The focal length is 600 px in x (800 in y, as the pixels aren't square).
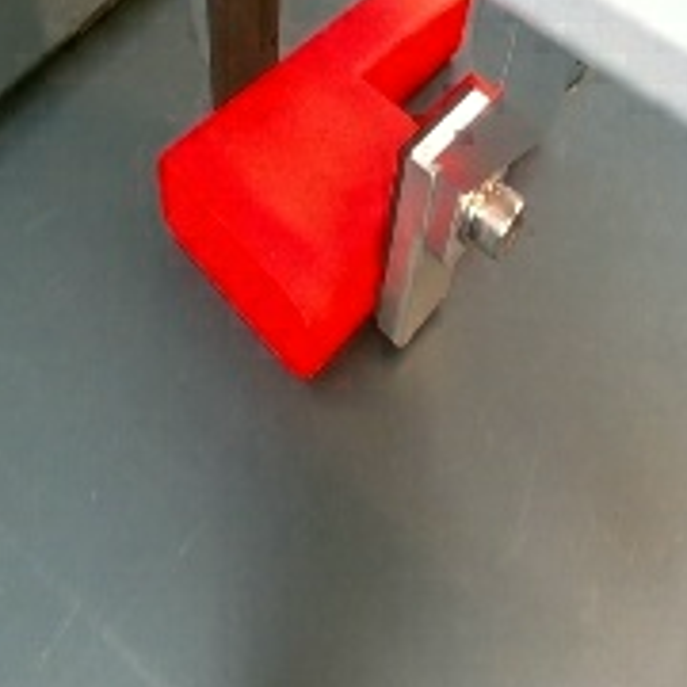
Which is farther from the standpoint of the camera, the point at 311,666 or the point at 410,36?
the point at 410,36

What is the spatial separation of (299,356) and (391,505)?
0.101 ft

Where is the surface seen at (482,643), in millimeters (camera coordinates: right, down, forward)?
(26, 42, 114)

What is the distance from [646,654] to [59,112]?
0.173 meters

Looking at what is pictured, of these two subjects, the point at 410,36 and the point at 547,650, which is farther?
the point at 410,36

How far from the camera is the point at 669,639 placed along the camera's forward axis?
119 millimetres

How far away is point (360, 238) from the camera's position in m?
0.138

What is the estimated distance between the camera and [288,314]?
0.131 metres

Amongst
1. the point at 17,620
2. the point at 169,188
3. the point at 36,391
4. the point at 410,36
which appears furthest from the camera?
the point at 410,36

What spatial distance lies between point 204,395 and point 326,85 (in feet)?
0.239

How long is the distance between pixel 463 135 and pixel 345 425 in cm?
5.1

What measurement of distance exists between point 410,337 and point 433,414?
1.5 centimetres

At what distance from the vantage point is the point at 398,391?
5.35 inches

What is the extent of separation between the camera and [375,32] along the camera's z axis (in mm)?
174

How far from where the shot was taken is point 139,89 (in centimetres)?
17.1

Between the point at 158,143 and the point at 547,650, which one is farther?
the point at 158,143

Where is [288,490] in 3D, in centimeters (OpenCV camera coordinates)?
(-1.1, 2.3, 12.2)

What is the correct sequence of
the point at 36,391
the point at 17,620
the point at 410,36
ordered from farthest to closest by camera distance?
the point at 410,36 > the point at 36,391 > the point at 17,620

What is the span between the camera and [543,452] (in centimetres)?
13.3

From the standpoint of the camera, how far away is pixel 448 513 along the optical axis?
125mm

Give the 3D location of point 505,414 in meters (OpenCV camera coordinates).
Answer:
(0.035, 0.012, 0.136)

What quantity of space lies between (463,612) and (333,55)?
114mm

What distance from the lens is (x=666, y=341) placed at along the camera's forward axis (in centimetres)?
15.0
